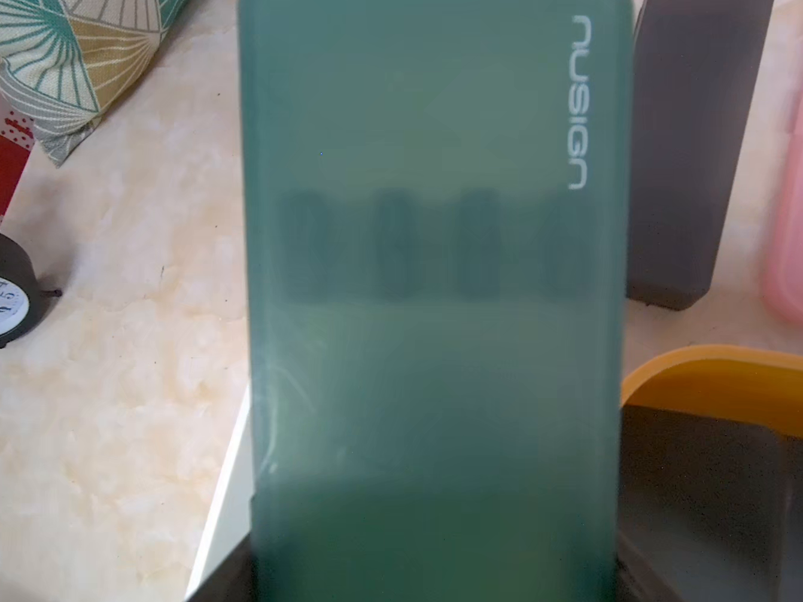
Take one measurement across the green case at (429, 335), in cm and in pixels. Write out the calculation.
True span: about 7.4 cm
Edge pixels: (251, 335), (620, 335)
Span in the image = 620 - 251 = 369 px
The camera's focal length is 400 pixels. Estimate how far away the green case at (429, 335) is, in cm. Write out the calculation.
Distance from the camera = focal length * true span / span in the image = 400 * 7.4 / 369 = 8.0 cm
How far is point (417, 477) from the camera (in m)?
0.082
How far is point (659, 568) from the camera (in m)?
0.174
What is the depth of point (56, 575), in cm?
28.1
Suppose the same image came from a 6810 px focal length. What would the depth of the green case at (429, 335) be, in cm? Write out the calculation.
Distance from the camera = focal length * true span / span in the image = 6810 * 7.4 / 369 = 136.6 cm
